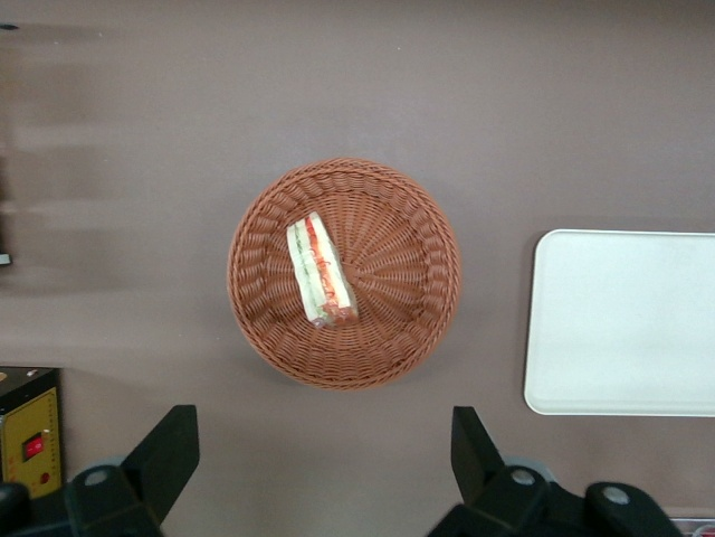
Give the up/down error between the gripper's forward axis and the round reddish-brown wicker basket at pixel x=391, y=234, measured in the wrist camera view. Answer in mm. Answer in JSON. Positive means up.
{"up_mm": 36}
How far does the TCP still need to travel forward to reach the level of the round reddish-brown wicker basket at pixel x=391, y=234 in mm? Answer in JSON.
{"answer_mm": 426}
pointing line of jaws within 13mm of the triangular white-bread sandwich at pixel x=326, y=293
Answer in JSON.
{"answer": false}
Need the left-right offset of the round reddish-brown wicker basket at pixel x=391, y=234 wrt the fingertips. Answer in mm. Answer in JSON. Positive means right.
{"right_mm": 56}
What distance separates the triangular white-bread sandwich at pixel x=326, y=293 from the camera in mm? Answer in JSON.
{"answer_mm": 482}
